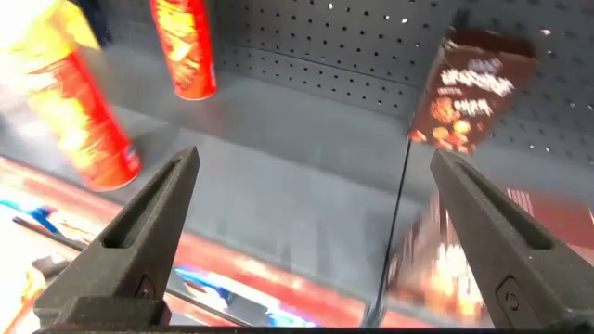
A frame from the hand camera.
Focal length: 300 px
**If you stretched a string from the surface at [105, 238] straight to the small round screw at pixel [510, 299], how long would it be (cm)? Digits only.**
10.8

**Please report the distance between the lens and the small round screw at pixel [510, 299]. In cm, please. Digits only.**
7.9

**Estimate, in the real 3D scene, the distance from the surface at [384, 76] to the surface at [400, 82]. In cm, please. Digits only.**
2.6

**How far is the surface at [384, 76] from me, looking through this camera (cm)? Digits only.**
46.8

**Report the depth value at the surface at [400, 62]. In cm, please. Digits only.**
44.5

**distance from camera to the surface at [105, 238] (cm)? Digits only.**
7.8

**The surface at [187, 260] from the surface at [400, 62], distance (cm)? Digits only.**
39.8

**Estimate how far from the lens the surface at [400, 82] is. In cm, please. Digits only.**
46.6

